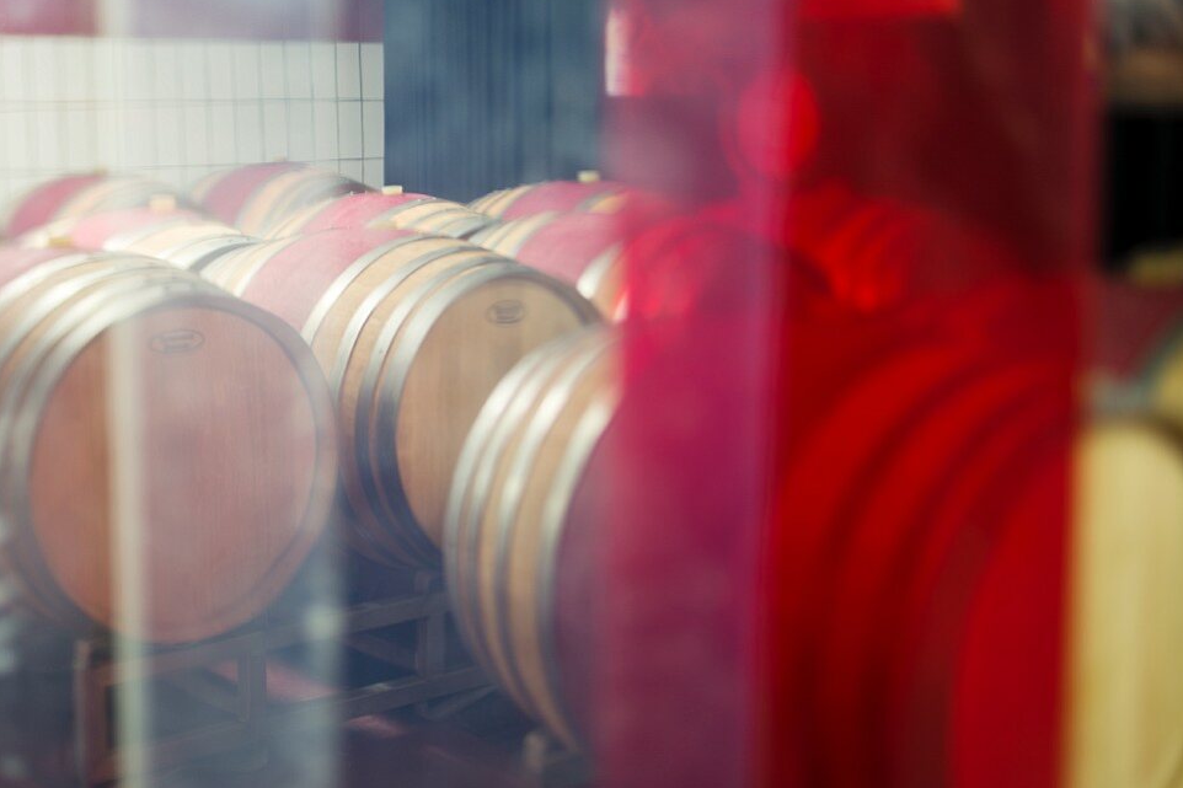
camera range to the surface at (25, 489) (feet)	13.8
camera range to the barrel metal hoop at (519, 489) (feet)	11.1
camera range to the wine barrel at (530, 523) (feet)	11.0
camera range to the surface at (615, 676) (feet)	9.3
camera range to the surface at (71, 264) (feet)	14.6
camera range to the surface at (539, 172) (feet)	9.6
